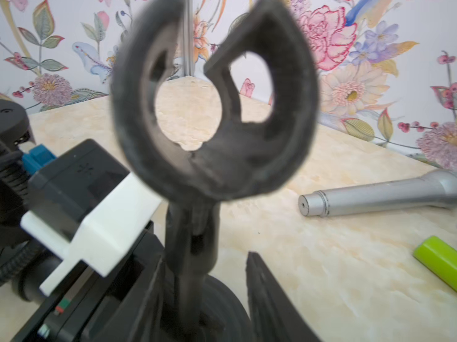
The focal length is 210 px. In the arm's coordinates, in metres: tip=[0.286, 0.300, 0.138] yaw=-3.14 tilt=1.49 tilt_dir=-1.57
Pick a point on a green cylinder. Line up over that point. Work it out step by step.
Green cylinder: at (433, 247)
Going straight down, the gripper lands at: (207, 267)
Offset right in the image ≈ 0.241 m
Offset up in the image ≈ 0.085 m
Image right, in the arm's axes = (cos(yaw), sin(yaw)) = (cos(-3.14), sin(-3.14)) = (-1.000, -0.002)
Image up, in the arm's axes = (-sin(yaw), cos(yaw)) = (0.002, -1.000)
Move = offset right × image right + offset up × image up = 0.241 × (-1.000, -0.002) + 0.085 × (0.002, -1.000) = (-0.241, -0.085) m
New position = tip + move = (0.286, 0.300) + (-0.241, -0.085) = (0.045, 0.215) m
Length of the move = √((-0.241)² + (-0.085)²) = 0.256 m
Lined up before the move (within 0.02 m)? 0.256 ≥ 0.02, so no
